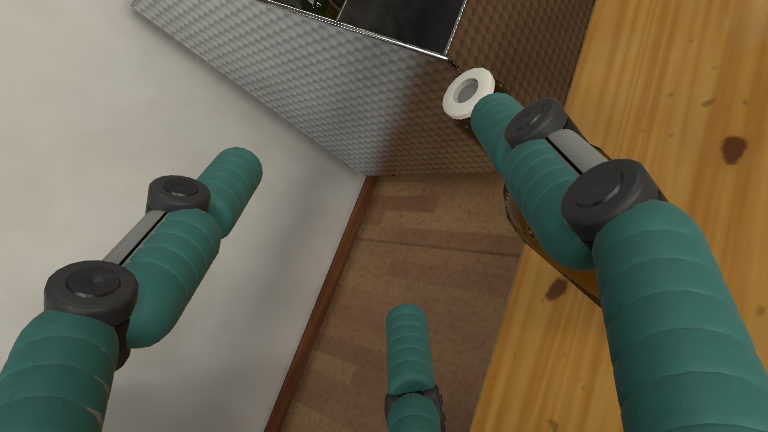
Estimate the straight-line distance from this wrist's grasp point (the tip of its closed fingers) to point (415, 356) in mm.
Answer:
46

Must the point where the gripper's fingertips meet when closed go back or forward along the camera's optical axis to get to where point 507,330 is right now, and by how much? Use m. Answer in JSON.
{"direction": "forward", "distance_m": 0.356}

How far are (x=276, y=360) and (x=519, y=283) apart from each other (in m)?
1.437

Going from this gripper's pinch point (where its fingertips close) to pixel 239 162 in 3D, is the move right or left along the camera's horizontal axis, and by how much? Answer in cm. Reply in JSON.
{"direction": "left", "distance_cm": 4.3}

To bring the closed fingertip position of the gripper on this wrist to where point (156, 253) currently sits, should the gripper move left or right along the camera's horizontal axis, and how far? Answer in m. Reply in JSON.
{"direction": "left", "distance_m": 0.046}

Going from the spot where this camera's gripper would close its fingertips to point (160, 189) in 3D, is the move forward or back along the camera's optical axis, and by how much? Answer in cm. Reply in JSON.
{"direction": "back", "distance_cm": 4.1}

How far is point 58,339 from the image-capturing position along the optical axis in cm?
8.1

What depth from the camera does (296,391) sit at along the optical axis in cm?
184.8

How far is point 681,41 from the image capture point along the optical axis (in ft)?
1.775

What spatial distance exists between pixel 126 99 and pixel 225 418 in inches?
41.00

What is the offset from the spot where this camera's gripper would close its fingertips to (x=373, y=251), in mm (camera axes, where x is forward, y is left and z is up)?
(1748, 38, -131)

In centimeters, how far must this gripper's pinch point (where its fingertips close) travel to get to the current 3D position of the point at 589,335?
37.0

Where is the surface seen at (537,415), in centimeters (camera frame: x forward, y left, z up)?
(46.5, -14.0, -18.1)

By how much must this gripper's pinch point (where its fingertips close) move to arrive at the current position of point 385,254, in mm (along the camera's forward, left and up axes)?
(1697, -7, -138)

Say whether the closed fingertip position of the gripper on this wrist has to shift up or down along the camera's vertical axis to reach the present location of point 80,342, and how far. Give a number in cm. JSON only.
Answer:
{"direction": "down", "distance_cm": 1.8}

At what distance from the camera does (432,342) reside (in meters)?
1.550

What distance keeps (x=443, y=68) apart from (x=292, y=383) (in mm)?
1246

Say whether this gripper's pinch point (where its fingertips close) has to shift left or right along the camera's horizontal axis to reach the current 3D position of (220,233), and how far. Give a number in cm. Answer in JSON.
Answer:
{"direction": "left", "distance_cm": 4.0}

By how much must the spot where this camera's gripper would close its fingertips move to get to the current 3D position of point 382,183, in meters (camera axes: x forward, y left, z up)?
(1.899, 0.005, 0.134)

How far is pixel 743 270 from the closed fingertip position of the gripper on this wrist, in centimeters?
38.0
